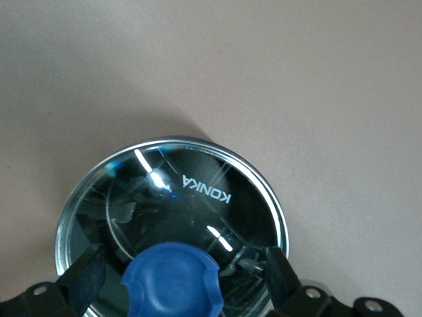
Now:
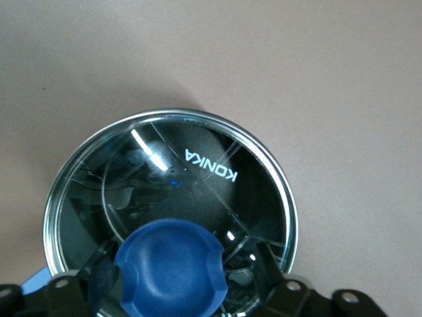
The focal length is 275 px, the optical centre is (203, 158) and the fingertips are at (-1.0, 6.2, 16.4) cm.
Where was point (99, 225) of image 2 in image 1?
[104, 239]
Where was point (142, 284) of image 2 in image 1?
[147, 300]
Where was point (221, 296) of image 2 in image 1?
[218, 308]
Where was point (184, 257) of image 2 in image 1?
[184, 275]
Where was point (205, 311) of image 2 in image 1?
out of view
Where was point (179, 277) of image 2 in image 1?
[180, 293]
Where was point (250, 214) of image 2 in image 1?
[245, 226]
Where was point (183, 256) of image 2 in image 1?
[183, 275]
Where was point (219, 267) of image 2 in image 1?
[216, 284]
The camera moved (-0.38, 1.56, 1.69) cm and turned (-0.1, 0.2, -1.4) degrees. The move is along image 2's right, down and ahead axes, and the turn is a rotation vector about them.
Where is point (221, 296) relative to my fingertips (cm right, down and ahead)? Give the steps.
Same point in image 1: (218, 308)
Lens distortion: small
Corrected for the turn = (218, 308) rotated by (0.1, -0.2, 1.4) degrees = (213, 308)
Disparity in y = 308 − 296 = 12 px
Pixels from centre = 308 − 158 = 150 px
Depth = (focal length × move down − pixels from centre × move ahead) ÷ disparity = (275 × 1.56 − 150 × 1.69) ÷ 12 = (429 − 253.5) ÷ 12 = 175.5 ÷ 12 = 14.6 cm
Right of the camera = (x − centre x) × depth ÷ focal length = (221 − 203) × 14.6 ÷ 275 = 1.0 cm
Down from the camera = (y − centre y) × depth ÷ focal length = (296 − 158) × 14.6 ÷ 275 = 7.3 cm
Offset = (right, down, depth) − fingertips = (1.0, 7.3, 14.6) − (-1.0, 6.2, 16.4) = (2.0, 1.1, -1.8) cm
Would closing now pinch that exact spot? maybe
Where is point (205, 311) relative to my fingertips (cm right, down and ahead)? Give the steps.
Same point in image 1: out of view, so can't triangulate
Depth ≈ 14.5 cm
Right of the camera = (x − centre x) × depth ÷ focal length = (205 − 203) × 14.5 ÷ 275 = 0.1 cm
Down from the camera = (y − centre y) × depth ÷ focal length = (311 − 158) × 14.5 ÷ 275 = 8.1 cm
Offset = (right, down, depth) − fingertips = (0.1, 8.1, 14.5) − (-1.0, 6.2, 16.4) = (1.1, 1.9, -1.9) cm
Would closing now pinch that exact spot? maybe
